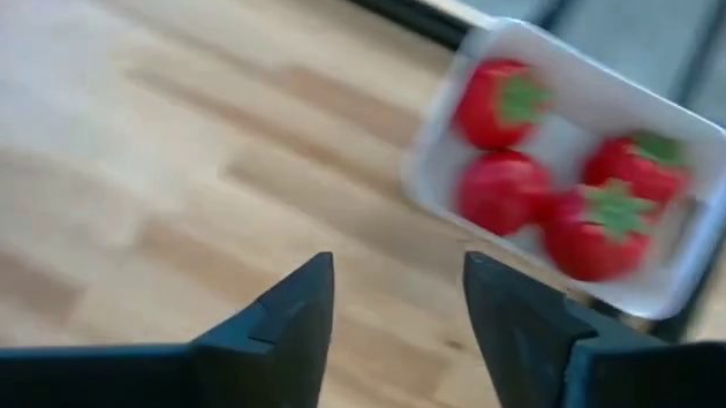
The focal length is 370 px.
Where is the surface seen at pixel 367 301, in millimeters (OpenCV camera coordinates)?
(3, 83, 318)

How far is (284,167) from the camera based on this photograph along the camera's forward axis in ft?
1.056

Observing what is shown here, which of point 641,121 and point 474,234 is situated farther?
point 474,234

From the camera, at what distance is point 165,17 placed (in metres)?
0.325

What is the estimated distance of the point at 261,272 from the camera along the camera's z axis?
319 mm

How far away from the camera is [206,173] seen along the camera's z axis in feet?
1.055

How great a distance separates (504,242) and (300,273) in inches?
8.44

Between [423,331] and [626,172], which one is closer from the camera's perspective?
[626,172]

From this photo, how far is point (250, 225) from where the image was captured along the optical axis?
1.051 feet

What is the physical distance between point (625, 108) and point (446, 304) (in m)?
0.199

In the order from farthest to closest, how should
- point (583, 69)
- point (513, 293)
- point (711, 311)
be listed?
point (711, 311) > point (583, 69) > point (513, 293)

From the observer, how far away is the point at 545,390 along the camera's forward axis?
0.217 feet

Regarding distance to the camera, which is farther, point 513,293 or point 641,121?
point 641,121

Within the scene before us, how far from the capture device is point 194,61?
324 mm

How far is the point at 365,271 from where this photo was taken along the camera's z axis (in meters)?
0.319

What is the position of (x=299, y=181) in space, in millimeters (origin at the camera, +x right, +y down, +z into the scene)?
(-55, -19, 321)

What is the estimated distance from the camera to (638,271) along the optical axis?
25.2 centimetres

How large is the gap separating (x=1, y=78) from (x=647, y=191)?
1.706 feet

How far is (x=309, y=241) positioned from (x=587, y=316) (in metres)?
0.268

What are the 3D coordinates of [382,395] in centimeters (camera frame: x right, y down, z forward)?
(1.6, 16.3, 31.5)

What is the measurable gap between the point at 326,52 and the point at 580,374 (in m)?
0.317

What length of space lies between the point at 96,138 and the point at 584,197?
0.392 metres

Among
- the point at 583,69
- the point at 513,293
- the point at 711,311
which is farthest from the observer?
the point at 711,311
